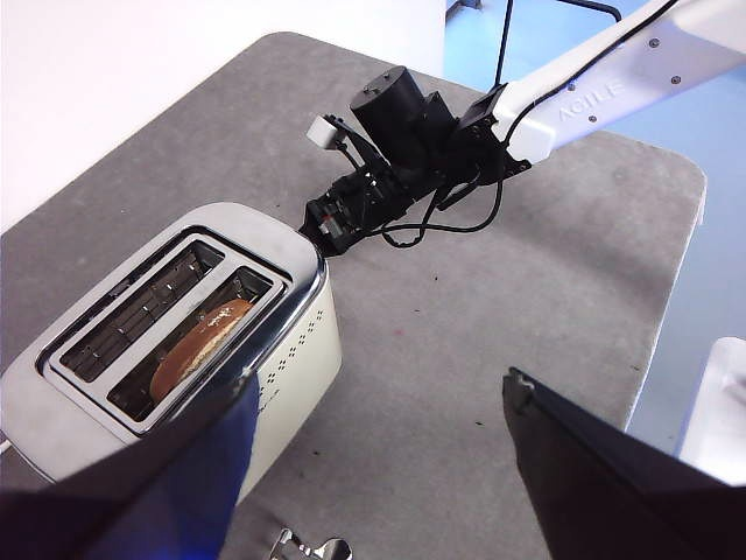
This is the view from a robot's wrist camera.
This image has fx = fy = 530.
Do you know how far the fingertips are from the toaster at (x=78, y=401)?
approx 32.3cm
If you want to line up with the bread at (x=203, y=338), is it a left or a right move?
Left, judging by the image.
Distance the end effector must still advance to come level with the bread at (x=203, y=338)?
24.6cm.
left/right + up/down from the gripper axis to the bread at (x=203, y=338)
Move the gripper 13.5cm to the left and 11.0cm down.
